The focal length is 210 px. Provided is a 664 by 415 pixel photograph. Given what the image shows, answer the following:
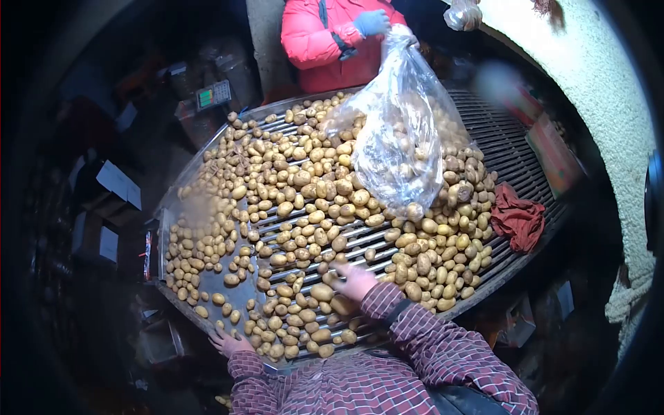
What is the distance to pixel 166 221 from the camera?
2.092ft

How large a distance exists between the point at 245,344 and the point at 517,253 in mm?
987

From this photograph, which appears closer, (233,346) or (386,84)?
(233,346)

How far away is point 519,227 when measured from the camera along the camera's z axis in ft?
1.905

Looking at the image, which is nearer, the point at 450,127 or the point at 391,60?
the point at 391,60

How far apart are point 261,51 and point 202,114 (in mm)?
641

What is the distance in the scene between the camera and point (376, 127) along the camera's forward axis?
1.979ft

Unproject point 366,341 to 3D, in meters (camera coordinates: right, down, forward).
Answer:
(0.077, 0.392, 0.509)

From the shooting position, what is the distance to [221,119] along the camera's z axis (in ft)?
4.320

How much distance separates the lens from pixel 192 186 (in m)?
0.715

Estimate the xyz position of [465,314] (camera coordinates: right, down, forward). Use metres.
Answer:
(0.652, 0.574, 0.845)

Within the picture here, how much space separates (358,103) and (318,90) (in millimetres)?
359

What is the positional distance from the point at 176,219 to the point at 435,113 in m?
1.148

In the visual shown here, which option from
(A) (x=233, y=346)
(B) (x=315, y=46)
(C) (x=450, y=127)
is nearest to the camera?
(A) (x=233, y=346)

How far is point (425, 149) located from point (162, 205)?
3.241ft

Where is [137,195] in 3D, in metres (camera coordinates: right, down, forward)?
(-2.017, -0.083, 1.407)

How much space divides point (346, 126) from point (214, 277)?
698 mm

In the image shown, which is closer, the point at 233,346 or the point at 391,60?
the point at 233,346

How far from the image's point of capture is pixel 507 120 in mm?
973

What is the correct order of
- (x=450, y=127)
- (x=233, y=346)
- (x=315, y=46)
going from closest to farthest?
(x=233, y=346) → (x=315, y=46) → (x=450, y=127)

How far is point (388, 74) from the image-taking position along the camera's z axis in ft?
1.879

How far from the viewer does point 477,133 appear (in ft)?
2.854

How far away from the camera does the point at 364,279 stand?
1.549 feet
